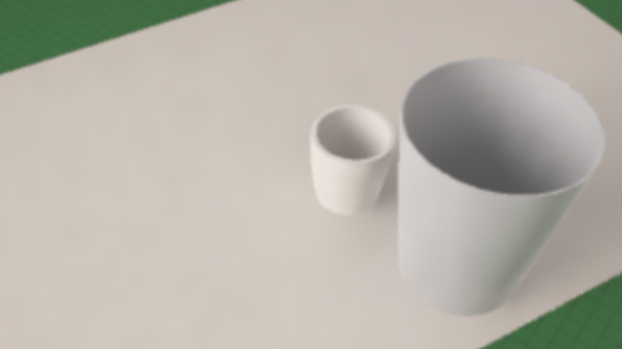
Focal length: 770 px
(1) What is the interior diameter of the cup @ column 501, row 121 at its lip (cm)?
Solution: around 9.1 cm
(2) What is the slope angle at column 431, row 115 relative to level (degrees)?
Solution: around 84°
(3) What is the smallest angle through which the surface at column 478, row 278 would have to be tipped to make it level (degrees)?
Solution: around 83°
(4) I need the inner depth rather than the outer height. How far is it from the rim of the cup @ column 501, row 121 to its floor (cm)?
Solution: around 11.0 cm
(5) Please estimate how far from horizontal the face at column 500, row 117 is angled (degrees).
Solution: around 84°
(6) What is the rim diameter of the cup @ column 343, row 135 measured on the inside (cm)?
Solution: around 4.3 cm
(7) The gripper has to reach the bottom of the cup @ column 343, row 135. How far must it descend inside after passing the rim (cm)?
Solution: around 4.9 cm
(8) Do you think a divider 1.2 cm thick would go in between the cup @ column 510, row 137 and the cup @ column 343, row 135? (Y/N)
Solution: Y
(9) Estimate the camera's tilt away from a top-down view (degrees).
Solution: around 43°
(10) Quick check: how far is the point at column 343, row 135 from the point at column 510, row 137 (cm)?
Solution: around 10.3 cm
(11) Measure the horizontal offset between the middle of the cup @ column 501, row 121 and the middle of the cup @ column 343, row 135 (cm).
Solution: around 8.3 cm
